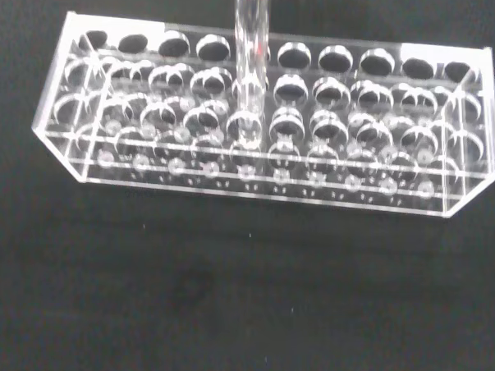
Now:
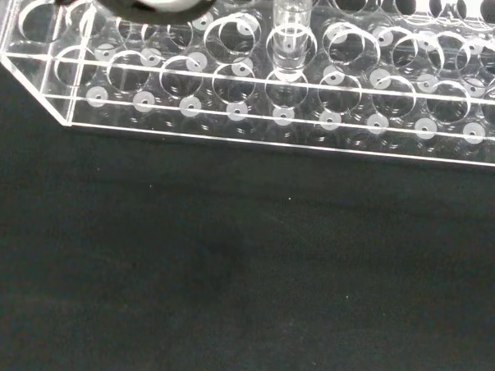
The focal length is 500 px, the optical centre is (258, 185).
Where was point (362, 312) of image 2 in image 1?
[304, 322]
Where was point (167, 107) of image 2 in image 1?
[158, 167]
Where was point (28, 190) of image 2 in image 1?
[51, 230]
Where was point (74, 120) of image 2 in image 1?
[88, 176]
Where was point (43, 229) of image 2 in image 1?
[61, 259]
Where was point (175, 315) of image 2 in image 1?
[160, 325]
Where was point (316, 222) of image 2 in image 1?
[270, 253]
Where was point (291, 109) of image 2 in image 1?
[252, 168]
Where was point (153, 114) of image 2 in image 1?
[147, 173]
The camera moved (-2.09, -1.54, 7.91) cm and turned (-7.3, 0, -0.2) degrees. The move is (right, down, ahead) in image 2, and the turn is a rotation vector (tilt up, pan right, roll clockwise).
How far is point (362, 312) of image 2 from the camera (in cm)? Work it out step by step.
Match in image 1: (304, 322)
Lens distortion: small
Without the rotation = (304, 322) rotated by (7.3, 0, 0.2) degrees = (302, 256)
Parallax in x = 302 − 362 = -60 px
Pixels from centre = 302 − 258 = 44 px
Depth = (focal length × move right − pixels from centre × move ahead) ÷ parallax = (500 × (-2.09) − 44 × 7.91) ÷ (-60) = (-1045 − 348.04) ÷ (-60) = -1393.04 ÷ (-60) = 23.2 cm
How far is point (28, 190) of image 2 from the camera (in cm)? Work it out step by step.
Match in image 1: (51, 230)
Lens distortion: small
Without the rotation = (51, 230) rotated by (7.3, 0, 0.2) degrees = (52, 165)
Parallax in y = 165 − 190 = -25 px
Pixels from centre = 165 − 185 = -20 px
Depth = (focal length × move down − pixels from centre × move ahead) ÷ parallax = (500 × (-1.54) − (-20) × 7.91) ÷ (-25) = (-770 − (-158.2)) ÷ (-25) = -611.8 ÷ (-25) = 24.5 cm
